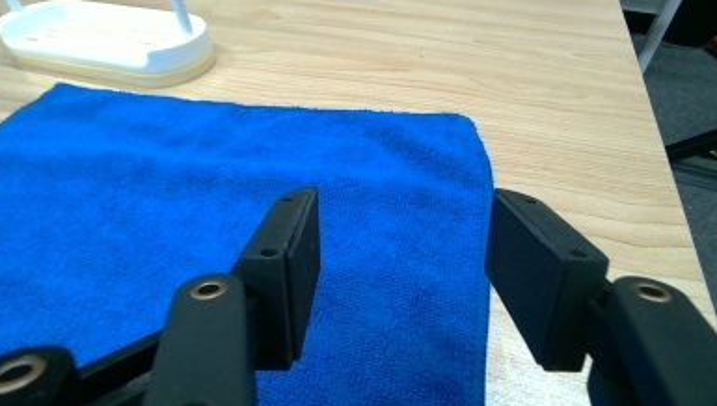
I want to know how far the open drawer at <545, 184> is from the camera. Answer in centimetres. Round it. This photo doesn't show any open drawer.
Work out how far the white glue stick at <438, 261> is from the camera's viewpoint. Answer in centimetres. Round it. I can't see the white glue stick here.
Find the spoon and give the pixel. This image doesn't seem to have a spoon in it.
What is the distance between the camera and the point at <539, 164>, in centimetres? Round it. 22 cm.
